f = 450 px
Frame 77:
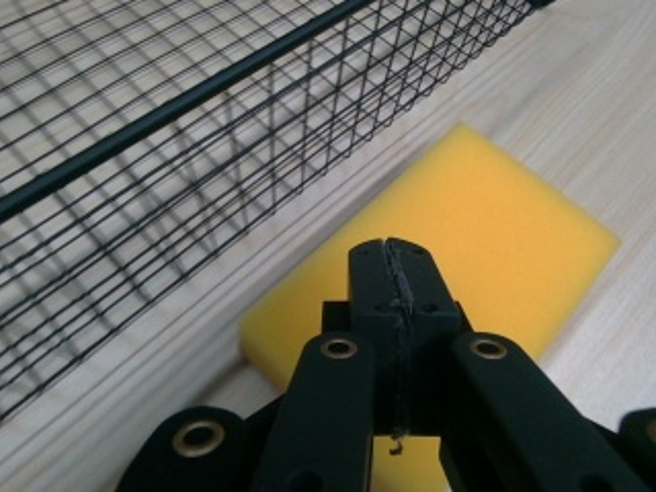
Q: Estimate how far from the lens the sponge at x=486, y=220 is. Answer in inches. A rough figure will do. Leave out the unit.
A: 6
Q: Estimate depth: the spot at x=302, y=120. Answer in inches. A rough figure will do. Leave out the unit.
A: 8
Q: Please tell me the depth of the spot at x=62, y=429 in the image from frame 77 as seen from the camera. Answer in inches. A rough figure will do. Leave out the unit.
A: 5
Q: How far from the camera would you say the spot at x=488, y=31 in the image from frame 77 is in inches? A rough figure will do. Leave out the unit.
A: 9
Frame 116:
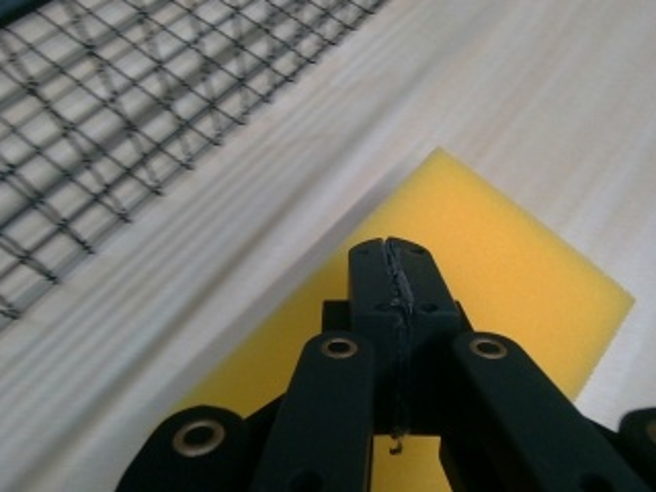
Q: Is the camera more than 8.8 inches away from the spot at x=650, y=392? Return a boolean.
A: False
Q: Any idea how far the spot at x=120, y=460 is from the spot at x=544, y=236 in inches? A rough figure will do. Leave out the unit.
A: 6
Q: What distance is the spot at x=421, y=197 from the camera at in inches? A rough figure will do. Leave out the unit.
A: 6
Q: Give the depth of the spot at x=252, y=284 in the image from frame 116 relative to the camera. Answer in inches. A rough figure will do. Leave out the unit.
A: 6
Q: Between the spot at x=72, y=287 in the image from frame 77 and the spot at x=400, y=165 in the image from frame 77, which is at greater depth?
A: spot at x=400, y=165 in the image from frame 77
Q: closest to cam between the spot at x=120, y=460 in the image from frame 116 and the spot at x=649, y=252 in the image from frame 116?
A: spot at x=120, y=460 in the image from frame 116
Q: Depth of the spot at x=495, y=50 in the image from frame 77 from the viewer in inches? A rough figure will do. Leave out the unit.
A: 9
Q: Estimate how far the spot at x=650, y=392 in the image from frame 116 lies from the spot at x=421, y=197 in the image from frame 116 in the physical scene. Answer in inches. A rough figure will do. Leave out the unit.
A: 4
